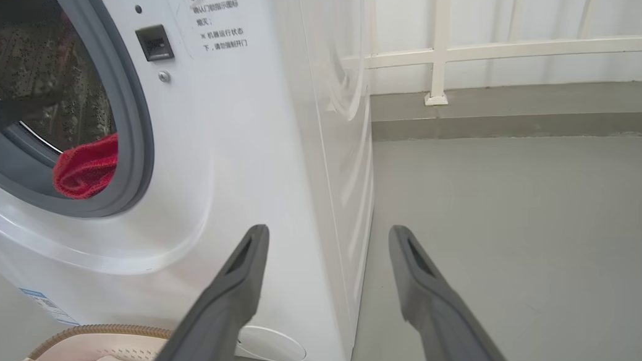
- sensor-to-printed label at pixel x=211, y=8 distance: 16.1 centimeters
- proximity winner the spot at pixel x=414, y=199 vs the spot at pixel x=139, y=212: The spot at pixel x=139, y=212
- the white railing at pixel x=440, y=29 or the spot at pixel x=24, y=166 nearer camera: The spot at pixel x=24, y=166
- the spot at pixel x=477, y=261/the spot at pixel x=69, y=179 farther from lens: The spot at pixel x=477, y=261
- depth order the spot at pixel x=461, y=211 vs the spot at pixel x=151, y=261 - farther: The spot at pixel x=461, y=211
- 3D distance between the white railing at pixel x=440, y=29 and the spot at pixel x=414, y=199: 48.0 centimeters
